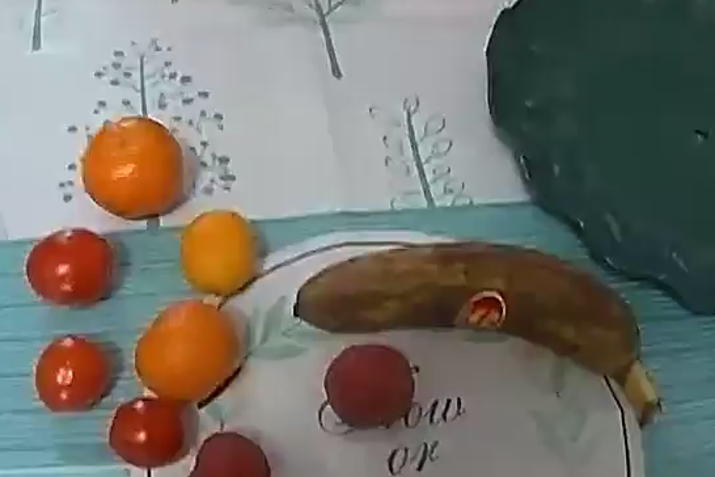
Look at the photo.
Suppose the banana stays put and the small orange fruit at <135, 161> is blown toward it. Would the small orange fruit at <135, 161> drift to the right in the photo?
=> Yes
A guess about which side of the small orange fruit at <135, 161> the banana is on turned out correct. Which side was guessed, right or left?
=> Right
